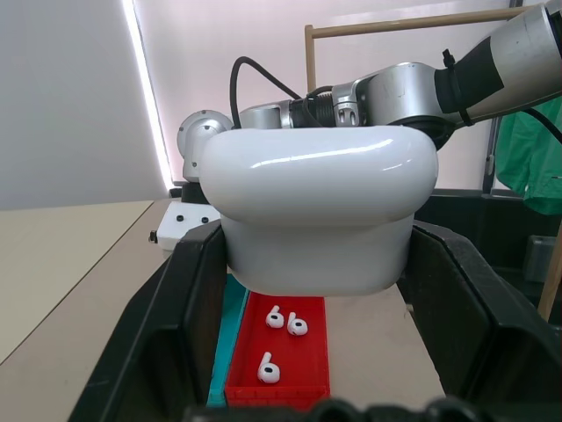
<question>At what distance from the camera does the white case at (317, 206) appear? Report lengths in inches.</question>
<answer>3.0 inches</answer>
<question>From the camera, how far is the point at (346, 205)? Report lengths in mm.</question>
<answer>75 millimeters</answer>
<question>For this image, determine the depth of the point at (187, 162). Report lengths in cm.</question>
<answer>30.9 centimeters</answer>
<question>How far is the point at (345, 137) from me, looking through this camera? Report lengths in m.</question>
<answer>0.077 meters</answer>
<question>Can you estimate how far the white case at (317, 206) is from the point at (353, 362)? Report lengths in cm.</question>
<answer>25.0 centimeters</answer>
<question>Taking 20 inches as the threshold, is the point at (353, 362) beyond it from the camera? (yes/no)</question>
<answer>no</answer>
